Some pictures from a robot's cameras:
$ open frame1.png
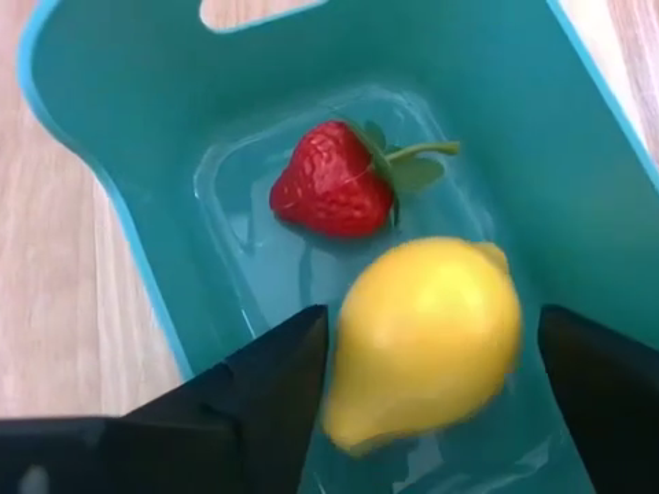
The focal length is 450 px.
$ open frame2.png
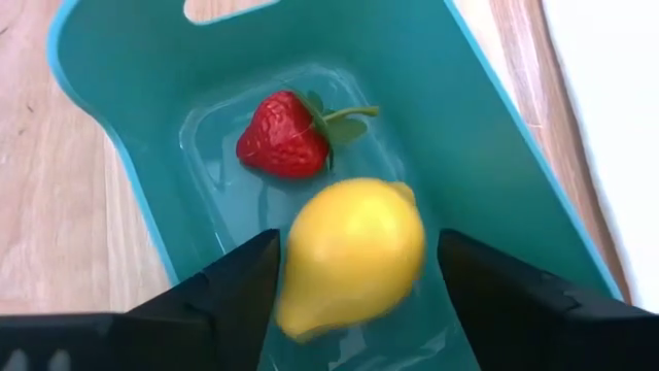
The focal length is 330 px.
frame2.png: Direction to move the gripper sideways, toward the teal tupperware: left.
